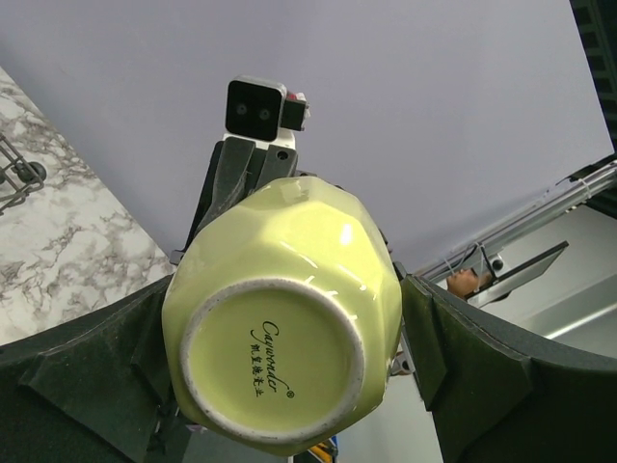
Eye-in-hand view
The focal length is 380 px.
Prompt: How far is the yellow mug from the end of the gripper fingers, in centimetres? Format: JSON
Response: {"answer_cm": 5.4}

